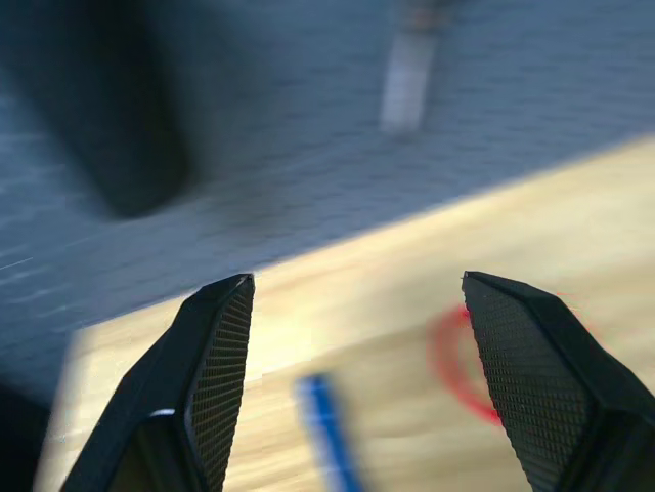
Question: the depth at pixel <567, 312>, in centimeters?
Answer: 7.4 centimeters.

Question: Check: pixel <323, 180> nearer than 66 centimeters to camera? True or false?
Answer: True.

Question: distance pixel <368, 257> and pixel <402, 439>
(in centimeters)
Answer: About 14.2 centimeters, straight-line.

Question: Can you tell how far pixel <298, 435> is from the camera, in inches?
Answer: 10.2 inches or so.

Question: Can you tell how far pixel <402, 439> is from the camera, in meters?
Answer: I'd say 0.242 meters.

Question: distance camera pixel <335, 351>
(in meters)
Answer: Around 0.291 meters.

